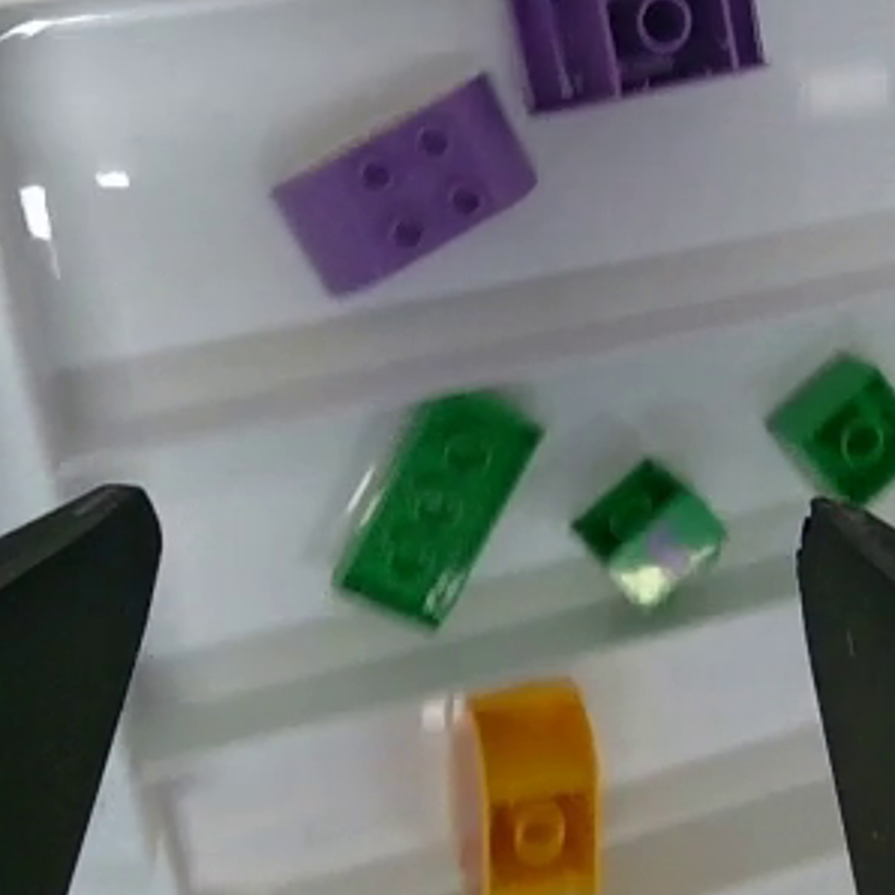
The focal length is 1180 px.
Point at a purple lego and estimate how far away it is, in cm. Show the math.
Pixel: (403, 193)
Edges: (304, 246), (512, 132)
Span in pixels = sqrt((512 - 304)**2 + (246 - 132)**2) = 237 px
Physical span ~ 5.9 cm
Depth = focal length * physical span / span in pixels = 1180 * 5.9 / 237 = 29.4 cm
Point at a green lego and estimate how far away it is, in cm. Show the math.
Pixel: (430, 509)
Edges: (379, 605), (489, 398)
Span in pixels = sqrt((489 - 379)**2 + (605 - 398)**2) = 234 px
Physical span ~ 6.3 cm
Depth = focal length * physical span / span in pixels = 1180 * 6.3 / 234 = 31.8 cm
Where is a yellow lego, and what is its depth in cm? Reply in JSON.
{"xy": [524, 737], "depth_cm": 31.1}
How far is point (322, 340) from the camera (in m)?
0.308
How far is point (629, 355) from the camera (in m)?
0.331
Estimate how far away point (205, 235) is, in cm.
29.5
